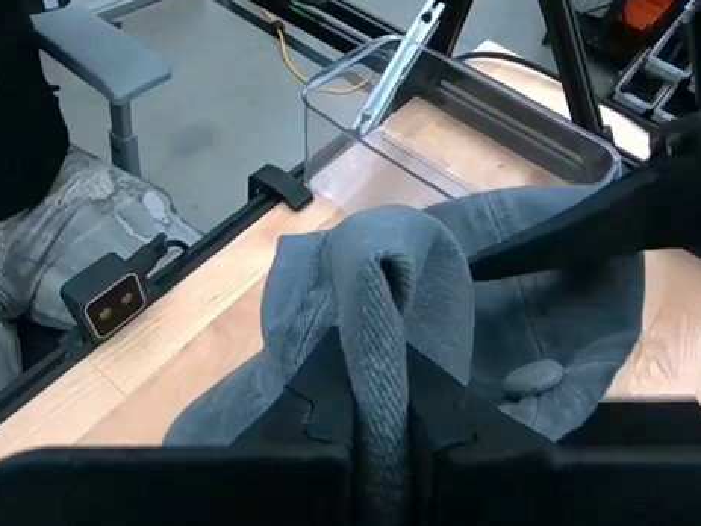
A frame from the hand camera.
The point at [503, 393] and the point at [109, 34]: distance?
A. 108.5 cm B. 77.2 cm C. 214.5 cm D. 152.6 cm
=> B
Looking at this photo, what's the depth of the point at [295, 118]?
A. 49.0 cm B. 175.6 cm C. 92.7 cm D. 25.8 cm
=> B
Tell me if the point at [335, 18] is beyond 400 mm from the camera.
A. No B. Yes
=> B
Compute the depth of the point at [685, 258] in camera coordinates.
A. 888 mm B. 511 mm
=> B
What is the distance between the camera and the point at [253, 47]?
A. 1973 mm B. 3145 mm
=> A
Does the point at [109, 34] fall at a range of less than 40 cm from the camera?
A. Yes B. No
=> B
